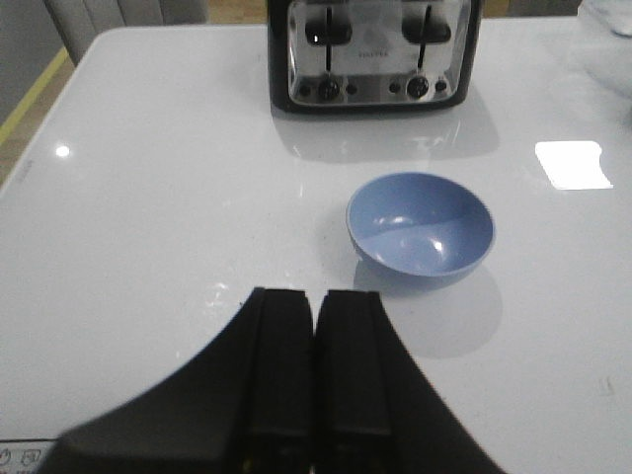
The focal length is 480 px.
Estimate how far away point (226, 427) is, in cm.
6.5
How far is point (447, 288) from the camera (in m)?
0.461
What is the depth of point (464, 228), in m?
0.477
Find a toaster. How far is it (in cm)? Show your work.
Pixel: (341, 54)
Edge pixels: (269, 55), (473, 55)
Size in pixels = 473 - 269 = 204 px
True size ≈ 25.6 cm
Depth = focal length × true size / size in pixels = 480 × 25.6 / 204 = 60.2 cm
